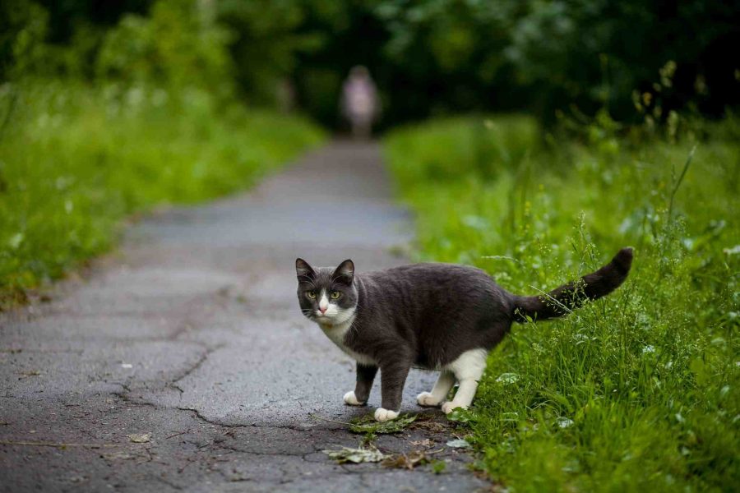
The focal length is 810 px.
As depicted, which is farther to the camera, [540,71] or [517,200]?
[540,71]

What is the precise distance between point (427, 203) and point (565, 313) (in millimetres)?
7580

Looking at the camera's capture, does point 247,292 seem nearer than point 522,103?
Yes

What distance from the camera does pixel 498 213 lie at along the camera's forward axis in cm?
784

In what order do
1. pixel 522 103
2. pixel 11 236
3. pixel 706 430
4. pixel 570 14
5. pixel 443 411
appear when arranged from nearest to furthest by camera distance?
pixel 706 430 < pixel 443 411 < pixel 11 236 < pixel 570 14 < pixel 522 103

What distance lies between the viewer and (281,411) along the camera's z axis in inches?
161

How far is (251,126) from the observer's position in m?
21.4

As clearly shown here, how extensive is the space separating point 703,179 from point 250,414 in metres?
4.75

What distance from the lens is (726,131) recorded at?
7.88 m

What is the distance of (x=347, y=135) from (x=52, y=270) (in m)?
28.9

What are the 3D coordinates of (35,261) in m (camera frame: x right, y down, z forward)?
(-2.72, 0.12, 6.57)

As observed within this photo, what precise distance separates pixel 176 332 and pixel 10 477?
7.89 ft

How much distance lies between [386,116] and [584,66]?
87.9ft

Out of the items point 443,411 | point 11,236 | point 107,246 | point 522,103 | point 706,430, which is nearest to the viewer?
point 706,430

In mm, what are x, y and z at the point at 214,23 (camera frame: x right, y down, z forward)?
(-3912, -5605, 20234)

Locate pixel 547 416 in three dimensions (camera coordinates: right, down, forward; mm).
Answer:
(787, 754, 3578)

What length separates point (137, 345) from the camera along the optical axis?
5.19 meters

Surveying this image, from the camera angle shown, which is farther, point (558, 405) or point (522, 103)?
point (522, 103)

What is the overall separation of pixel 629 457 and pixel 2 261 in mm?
4871

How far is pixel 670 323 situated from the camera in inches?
152

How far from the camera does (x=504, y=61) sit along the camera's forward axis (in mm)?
13703

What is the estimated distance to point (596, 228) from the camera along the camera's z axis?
646 centimetres

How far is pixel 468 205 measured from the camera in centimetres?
969
